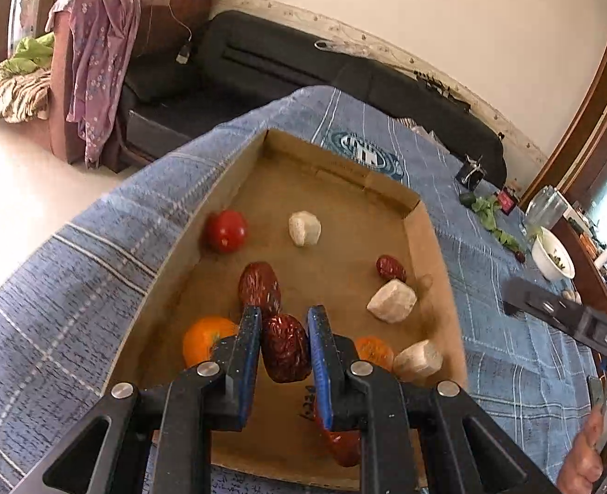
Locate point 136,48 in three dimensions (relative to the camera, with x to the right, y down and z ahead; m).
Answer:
(-0.768, -0.932, 0.921)

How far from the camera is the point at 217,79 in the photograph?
1.271 m

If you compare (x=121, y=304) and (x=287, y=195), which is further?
(x=287, y=195)

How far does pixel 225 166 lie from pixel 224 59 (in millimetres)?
1378

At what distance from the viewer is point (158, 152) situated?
41.18 inches

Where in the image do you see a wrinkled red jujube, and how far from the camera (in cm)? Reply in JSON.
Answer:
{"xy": [286, 355], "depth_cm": 10.5}

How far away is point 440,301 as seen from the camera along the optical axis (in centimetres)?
22.8

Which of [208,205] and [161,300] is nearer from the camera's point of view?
[161,300]

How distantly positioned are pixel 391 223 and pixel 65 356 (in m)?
0.328

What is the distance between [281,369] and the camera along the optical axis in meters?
0.105

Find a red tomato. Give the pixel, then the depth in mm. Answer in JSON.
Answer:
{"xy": [227, 230], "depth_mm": 187}

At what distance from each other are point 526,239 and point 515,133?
122.1 cm

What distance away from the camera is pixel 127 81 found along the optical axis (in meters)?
0.908

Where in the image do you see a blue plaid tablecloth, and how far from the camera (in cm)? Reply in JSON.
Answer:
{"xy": [55, 299], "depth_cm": 11.8}

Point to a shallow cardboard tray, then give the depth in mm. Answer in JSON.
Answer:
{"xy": [435, 253], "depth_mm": 263}

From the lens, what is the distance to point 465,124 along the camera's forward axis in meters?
1.206

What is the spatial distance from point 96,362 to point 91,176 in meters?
1.414

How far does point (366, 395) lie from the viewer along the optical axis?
70mm

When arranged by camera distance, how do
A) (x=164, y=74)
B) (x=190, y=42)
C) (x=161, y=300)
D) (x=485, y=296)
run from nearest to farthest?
(x=161, y=300) → (x=485, y=296) → (x=164, y=74) → (x=190, y=42)

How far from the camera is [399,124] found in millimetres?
678

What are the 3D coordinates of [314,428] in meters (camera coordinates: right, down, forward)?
(0.008, 0.105, 0.141)
